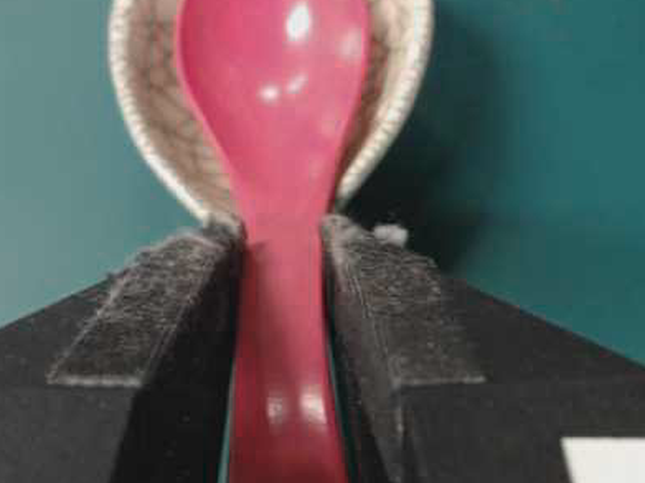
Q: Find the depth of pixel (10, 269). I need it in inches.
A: 8.2
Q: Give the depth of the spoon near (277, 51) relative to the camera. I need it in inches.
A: 7.9
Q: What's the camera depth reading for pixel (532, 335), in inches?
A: 4.1
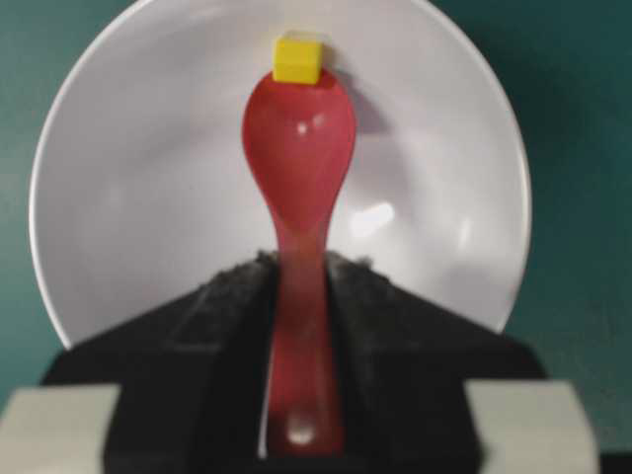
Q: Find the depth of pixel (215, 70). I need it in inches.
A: 8.7
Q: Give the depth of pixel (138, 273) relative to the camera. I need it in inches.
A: 9.1
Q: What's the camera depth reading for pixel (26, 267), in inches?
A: 10.7
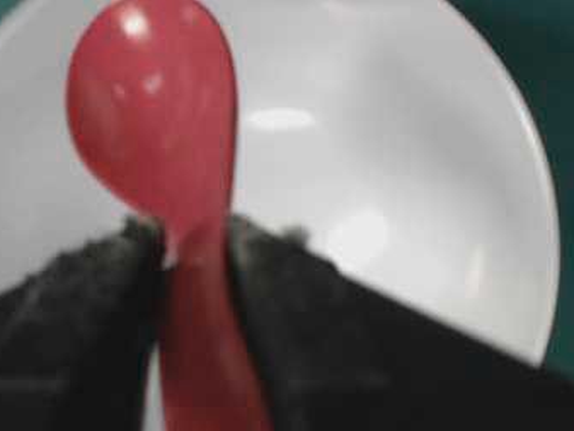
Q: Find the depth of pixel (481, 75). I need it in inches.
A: 9.5
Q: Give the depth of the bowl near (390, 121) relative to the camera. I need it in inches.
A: 11.3
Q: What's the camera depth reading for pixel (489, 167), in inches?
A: 10.0
